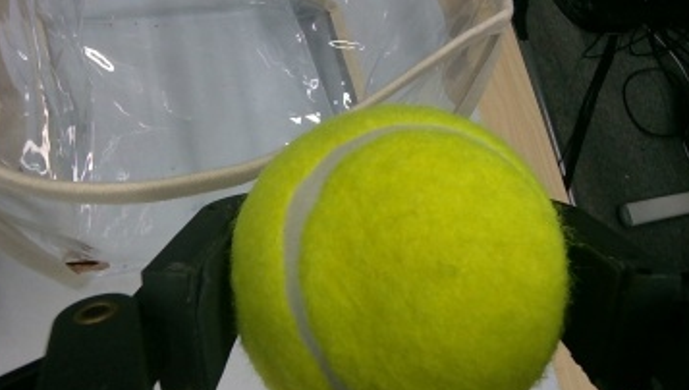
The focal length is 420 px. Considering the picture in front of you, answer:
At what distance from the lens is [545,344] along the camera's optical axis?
0.07 metres

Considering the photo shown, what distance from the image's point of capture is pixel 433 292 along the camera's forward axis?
0.199 ft

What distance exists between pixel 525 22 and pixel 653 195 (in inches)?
27.31

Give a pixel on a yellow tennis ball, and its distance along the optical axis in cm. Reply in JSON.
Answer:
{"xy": [398, 265], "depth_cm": 6.2}

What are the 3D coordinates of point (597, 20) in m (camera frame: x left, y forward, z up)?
(-0.843, 1.376, 0.582)

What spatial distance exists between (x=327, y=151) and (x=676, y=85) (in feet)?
6.13

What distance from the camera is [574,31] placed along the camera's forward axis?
4.607 feet

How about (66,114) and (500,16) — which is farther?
(66,114)

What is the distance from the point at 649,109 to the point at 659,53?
230mm

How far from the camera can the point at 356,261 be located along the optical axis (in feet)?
0.21

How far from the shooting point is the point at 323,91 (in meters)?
0.38

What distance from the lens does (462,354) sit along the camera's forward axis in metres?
0.06

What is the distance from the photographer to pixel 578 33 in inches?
55.35

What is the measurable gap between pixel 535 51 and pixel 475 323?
4.897ft

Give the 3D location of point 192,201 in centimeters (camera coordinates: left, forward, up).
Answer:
(11.6, 32.3, -0.5)

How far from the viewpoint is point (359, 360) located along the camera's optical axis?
0.201ft

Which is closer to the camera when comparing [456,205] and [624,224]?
[456,205]

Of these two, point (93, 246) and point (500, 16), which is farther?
point (93, 246)
